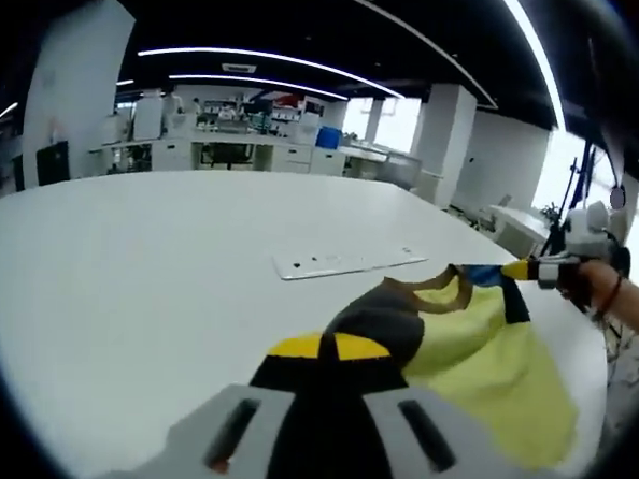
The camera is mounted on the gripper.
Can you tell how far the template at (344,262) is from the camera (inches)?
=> 14.1 inches.
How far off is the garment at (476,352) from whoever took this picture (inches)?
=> 6.9 inches.
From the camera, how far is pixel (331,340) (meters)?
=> 0.111 meters.
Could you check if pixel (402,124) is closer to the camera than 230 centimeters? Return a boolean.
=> False
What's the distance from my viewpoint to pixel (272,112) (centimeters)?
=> 511.9 centimeters.
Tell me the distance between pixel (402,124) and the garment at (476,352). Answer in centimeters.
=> 587.8 centimeters.
